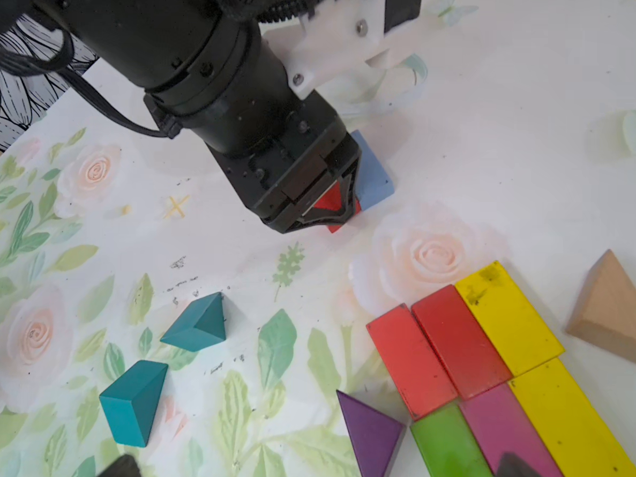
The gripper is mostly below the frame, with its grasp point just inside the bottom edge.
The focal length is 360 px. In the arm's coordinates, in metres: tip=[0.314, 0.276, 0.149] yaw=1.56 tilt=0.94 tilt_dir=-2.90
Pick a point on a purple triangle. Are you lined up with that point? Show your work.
Purple triangle: at (371, 440)
Spot straight below the gripper: (383, 456)
Error right in the image ≈ -0.006 m
Error up in the image ≈ 0.007 m
Image right, in the arm's axes = (cos(yaw), sin(yaw)) = (cos(1.56), sin(1.56)) = (0.011, 1.000)
Image up, in the arm's axes = (-sin(yaw), cos(yaw)) = (-1.000, 0.011)
Move = error right × image right + error up × image up = -0.006 × (0.011, 1.000) + 0.007 × (-1.000, 0.011) = (-0.007, -0.006) m
Goal = tip + move = (0.314, 0.276) + (-0.007, -0.006) = (0.307, 0.270) m
Length of the move = √((-0.007)² + (-0.006)²) = 0.009 m
Lined up (within 0.02 m)? 0.009 < 0.02, so yes
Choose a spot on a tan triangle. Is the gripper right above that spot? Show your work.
Tan triangle: at (618, 314)
Spot straight below the gripper: (383, 456)
Error right in the image ≈ 0.122 m
Error up in the image ≈ 0.062 m
Image right, in the arm's axes = (cos(yaw), sin(yaw)) = (cos(1.56), sin(1.56)) = (0.011, 1.000)
Image up, in the arm's axes = (-sin(yaw), cos(yaw)) = (-1.000, 0.011)
Move = error right × image right + error up × image up = 0.122 × (0.011, 1.000) + 0.062 × (-1.000, 0.011) = (-0.061, 0.123) m
Goal = tip + move = (0.314, 0.276) + (-0.061, 0.123) = (0.253, 0.399) m
Length of the move = √((-0.061)² + 0.123²) = 0.137 m
Lined up (within 0.02 m)? 0.137 ≥ 0.02, so no
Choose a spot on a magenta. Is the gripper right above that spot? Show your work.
Magenta: at (507, 428)
Spot straight below the gripper: (383, 456)
Error right in the image ≈ 0.064 m
Error up in the image ≈ 0.014 m
Image right, in the arm's axes = (cos(yaw), sin(yaw)) = (cos(1.56), sin(1.56)) = (0.011, 1.000)
Image up, in the arm's axes = (-sin(yaw), cos(yaw)) = (-1.000, 0.011)
Move = error right × image right + error up × image up = 0.064 × (0.011, 1.000) + 0.014 × (-1.000, 0.011) = (-0.013, 0.064) m
Goal = tip + move = (0.314, 0.276) + (-0.013, 0.064) = (0.301, 0.340) m
Length of the move = √((-0.013)² + 0.064²) = 0.065 m
Lined up (within 0.02 m)? 0.065 ≥ 0.02, so no
